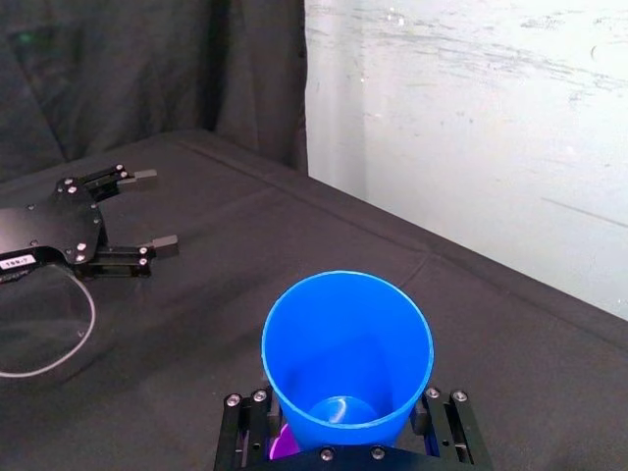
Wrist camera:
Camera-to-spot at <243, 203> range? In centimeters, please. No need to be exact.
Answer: 55 centimeters
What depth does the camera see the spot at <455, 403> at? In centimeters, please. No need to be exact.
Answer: 15 centimeters
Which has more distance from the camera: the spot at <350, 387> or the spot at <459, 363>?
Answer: The spot at <459, 363>
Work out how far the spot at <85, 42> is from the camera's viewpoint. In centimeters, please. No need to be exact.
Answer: 63 centimeters
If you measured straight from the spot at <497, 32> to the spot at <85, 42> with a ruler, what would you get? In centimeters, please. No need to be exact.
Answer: 65 centimeters
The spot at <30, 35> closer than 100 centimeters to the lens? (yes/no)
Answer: Yes
